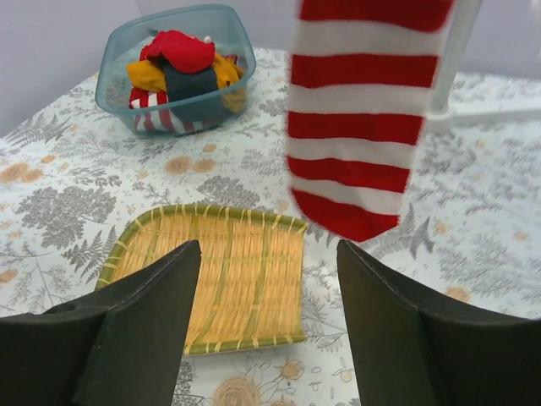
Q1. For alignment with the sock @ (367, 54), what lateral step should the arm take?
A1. right by 0.048 meters

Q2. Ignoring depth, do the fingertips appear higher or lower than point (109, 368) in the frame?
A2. higher

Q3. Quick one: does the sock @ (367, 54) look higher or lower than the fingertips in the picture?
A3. higher

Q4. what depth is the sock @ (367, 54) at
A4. about 0.161 meters

